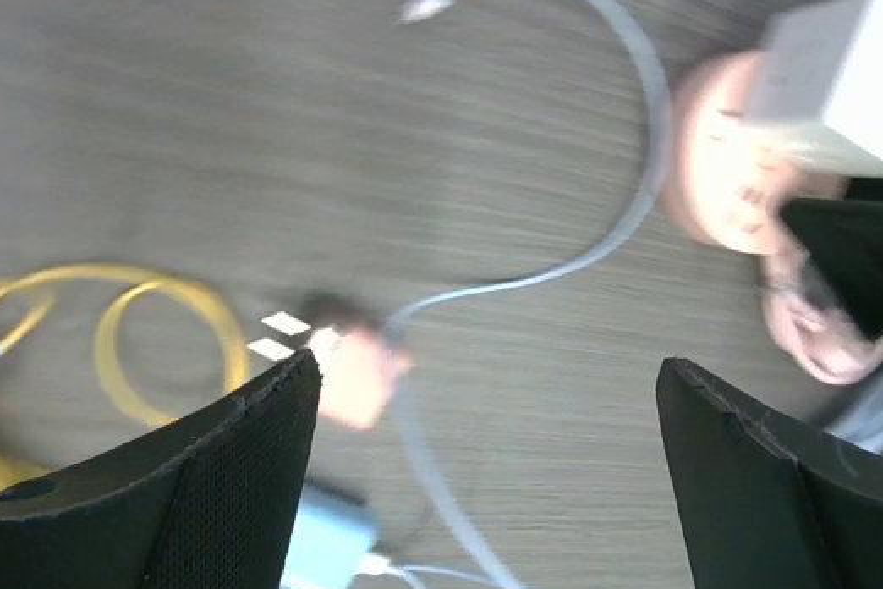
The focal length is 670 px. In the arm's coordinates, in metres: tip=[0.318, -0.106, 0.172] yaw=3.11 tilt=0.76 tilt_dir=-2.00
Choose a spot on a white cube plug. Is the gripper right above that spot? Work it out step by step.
White cube plug: pixel (863, 78)
Going straight down, the gripper lands at: (371, 262)
Gap right in the image ≈ 0.184 m
Gap up in the image ≈ 0.079 m
Image right, in the arm's axes = (cos(yaw), sin(yaw)) = (cos(3.11), sin(3.11)) = (-1.000, 0.032)
Image up, in the arm's axes = (-sin(yaw), cos(yaw)) = (-0.032, -1.000)
Move = gap right · image right + gap up · image up = 0.184 · (-1.000, 0.032) + 0.079 · (-0.032, -1.000) = (-0.187, -0.073) m
Goal = tip + move = (0.318, -0.106) + (-0.187, -0.073) = (0.131, -0.179) m
Length of the move = √((-0.187)² + (-0.073)²) = 0.201 m
Lined up (within 0.02 m)? 0.201 ≥ 0.02, so no
